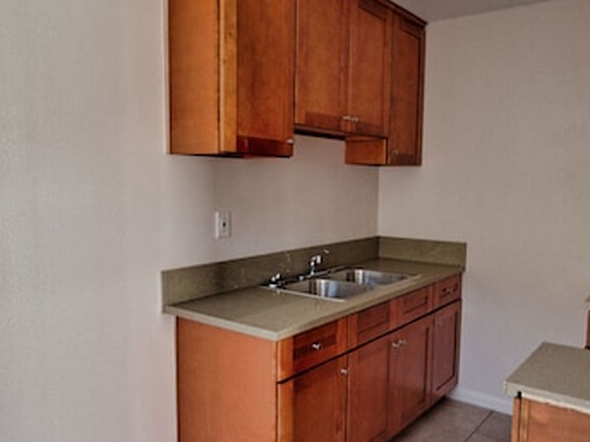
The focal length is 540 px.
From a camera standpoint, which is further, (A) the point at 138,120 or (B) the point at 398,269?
(B) the point at 398,269

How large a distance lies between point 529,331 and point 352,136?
1543 mm

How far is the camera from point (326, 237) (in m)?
3.15

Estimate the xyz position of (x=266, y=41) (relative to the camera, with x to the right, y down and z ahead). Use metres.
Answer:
(-0.11, -0.72, 2.21)

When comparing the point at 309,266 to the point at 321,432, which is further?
the point at 309,266

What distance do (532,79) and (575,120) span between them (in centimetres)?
34

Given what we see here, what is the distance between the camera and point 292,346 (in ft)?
6.53

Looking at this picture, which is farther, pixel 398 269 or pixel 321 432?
pixel 398 269

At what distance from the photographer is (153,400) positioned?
7.37 feet

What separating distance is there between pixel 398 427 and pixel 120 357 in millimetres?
1455

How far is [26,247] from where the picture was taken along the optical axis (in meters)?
1.83

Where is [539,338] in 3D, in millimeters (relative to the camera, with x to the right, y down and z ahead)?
(1426, 686, 3010)

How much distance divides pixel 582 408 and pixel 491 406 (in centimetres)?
212

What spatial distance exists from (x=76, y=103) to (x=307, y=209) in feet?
4.53

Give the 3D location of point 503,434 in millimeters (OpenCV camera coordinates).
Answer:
(1165, 1192, 2876)

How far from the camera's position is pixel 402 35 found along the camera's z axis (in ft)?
10.2

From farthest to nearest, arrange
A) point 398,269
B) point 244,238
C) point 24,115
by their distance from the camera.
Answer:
point 398,269 > point 244,238 > point 24,115

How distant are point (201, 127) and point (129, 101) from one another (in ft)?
0.94

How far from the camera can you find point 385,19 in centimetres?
295

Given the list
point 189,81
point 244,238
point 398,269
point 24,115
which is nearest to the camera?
point 24,115

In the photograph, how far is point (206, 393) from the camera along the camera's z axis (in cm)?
220

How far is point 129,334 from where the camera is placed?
2.15 metres

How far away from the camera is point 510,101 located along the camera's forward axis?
9.99 feet
